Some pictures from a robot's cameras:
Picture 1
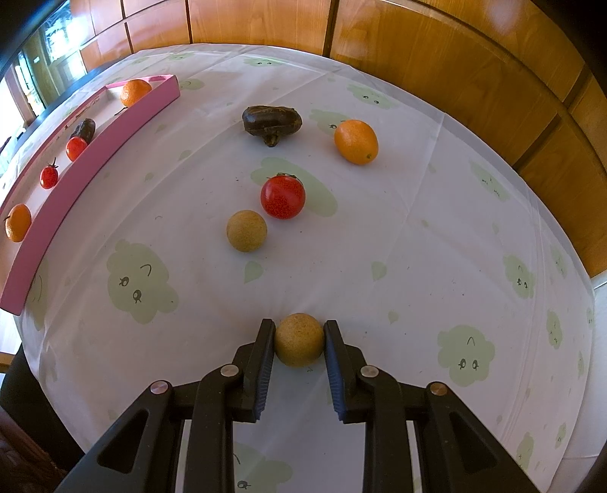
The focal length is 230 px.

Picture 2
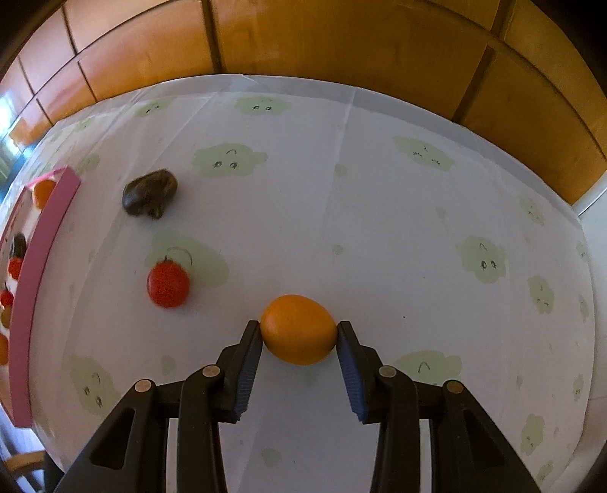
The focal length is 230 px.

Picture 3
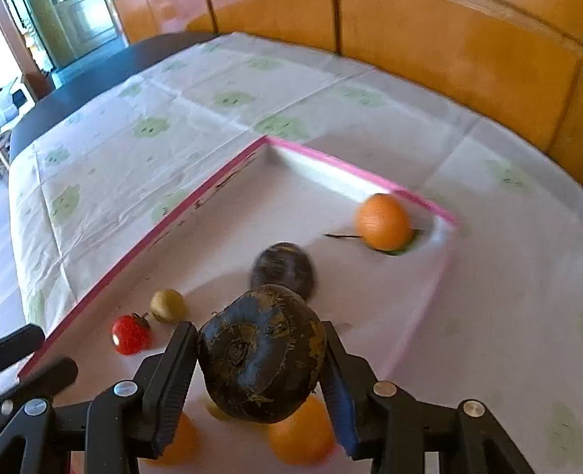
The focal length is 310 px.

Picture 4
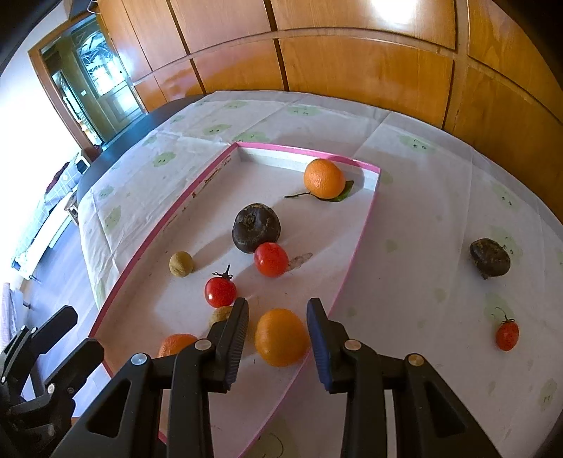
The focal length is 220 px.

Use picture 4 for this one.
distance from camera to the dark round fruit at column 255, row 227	18 centimetres
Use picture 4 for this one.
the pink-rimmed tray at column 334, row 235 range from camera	19 centimetres
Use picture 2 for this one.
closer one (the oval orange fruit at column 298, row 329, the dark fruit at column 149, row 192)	the oval orange fruit
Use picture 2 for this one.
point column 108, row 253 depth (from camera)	14 centimetres
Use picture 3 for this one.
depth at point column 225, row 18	60 centimetres
